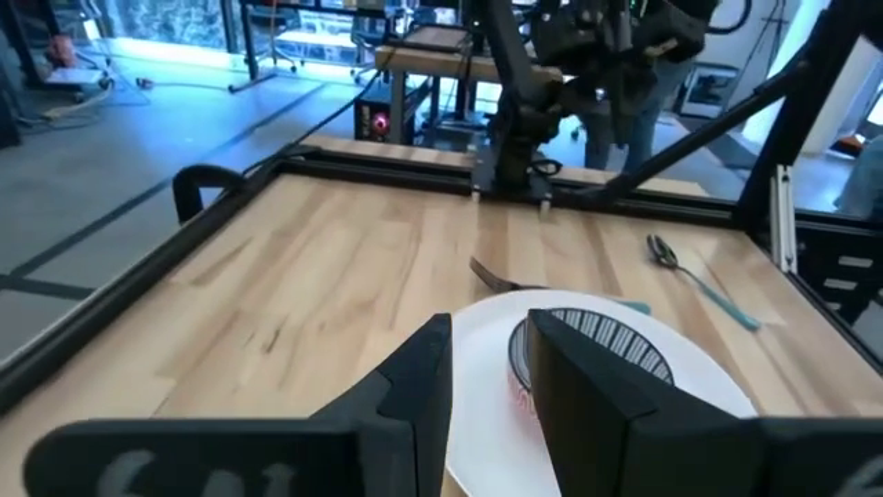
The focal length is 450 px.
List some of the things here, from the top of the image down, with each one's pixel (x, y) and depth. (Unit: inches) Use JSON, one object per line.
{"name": "wooden workbench", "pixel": [440, 54], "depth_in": 75.8}
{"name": "spoon with teal handle", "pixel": [661, 253], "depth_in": 23.3}
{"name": "wooden workbench", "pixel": [312, 283], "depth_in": 18.6}
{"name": "fork with teal handle", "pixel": [498, 285], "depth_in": 19.6}
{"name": "striped round container", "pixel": [620, 338], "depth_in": 14.4}
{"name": "white plate", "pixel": [494, 450], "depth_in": 12.6}

